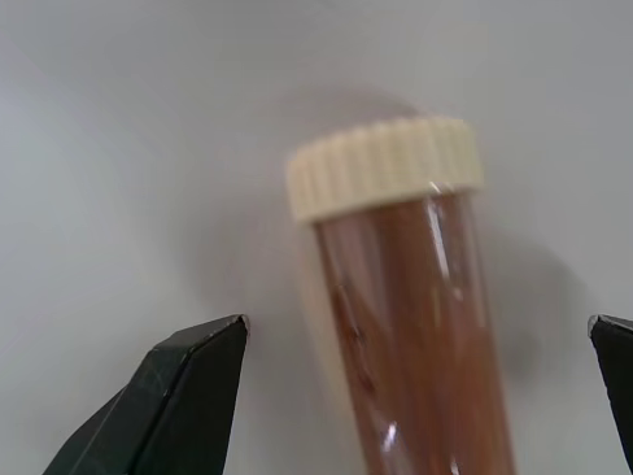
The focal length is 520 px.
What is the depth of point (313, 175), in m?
0.09
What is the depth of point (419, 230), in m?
0.09
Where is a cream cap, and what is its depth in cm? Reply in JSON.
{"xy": [389, 162], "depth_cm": 8.4}
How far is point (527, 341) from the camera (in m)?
0.11
